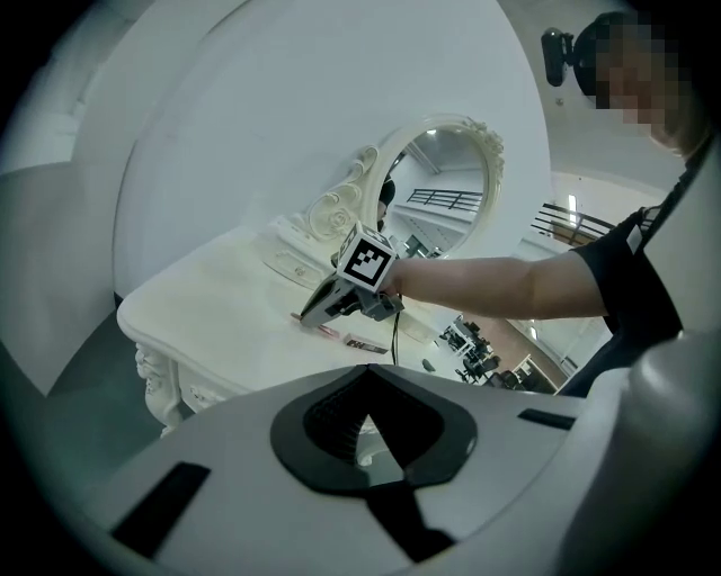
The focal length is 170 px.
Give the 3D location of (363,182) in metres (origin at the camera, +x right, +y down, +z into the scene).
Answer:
(0.004, -0.302, 0.455)

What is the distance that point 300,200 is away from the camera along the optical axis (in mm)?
464

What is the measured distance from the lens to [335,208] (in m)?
0.47

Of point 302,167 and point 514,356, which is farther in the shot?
point 514,356

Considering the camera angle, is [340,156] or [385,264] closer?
[385,264]

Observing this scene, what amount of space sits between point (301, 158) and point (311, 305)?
43.5 centimetres

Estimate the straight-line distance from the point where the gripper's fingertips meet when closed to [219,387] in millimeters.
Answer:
184

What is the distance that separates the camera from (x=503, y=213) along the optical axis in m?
0.63

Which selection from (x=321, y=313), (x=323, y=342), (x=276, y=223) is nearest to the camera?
(x=321, y=313)

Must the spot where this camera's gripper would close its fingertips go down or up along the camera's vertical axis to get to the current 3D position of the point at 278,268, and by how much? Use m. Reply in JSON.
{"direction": "up", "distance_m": 0.096}

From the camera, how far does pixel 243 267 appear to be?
32.4cm

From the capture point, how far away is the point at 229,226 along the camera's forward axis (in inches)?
17.40

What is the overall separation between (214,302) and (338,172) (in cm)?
46.1

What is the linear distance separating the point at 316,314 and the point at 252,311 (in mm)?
108

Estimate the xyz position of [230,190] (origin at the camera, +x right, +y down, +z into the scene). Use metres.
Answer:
(-0.396, -0.287, 0.398)

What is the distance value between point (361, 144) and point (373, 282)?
458 millimetres

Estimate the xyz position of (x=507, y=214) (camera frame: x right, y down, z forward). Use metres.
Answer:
(0.709, -0.348, 0.645)

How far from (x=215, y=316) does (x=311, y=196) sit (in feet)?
1.36

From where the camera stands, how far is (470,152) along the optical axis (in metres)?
0.49

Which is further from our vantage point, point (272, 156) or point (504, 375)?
point (504, 375)

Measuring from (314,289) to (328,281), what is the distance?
0.524ft

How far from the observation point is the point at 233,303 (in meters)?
0.24

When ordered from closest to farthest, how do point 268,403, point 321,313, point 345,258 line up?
1. point 268,403
2. point 345,258
3. point 321,313

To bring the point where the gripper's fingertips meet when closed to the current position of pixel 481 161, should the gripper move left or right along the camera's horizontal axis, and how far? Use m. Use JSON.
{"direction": "right", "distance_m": 0.473}

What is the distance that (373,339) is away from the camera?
1.505 feet

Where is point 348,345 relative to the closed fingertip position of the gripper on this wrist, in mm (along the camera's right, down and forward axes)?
(-37, 80, 251)

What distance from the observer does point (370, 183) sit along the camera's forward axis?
0.46 metres
